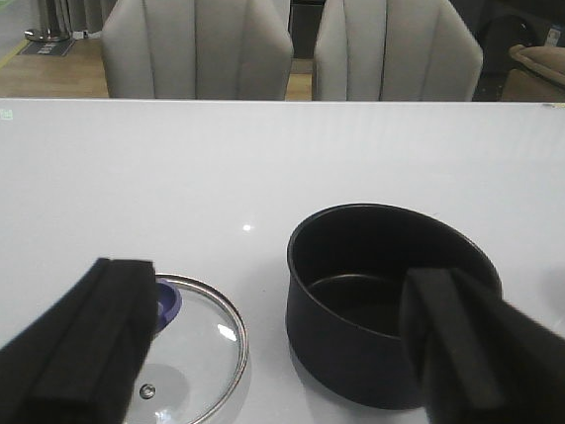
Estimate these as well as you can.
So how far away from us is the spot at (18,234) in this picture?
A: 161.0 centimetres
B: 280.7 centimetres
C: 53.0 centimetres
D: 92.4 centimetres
C
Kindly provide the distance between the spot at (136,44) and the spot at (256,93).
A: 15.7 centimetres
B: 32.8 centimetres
B
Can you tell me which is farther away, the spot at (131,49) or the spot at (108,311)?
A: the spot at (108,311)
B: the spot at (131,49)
B
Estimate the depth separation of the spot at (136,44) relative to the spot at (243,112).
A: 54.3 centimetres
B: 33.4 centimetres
B
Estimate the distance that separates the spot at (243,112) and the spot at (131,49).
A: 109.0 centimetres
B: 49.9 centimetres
B
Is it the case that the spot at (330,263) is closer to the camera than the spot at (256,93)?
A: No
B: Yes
B
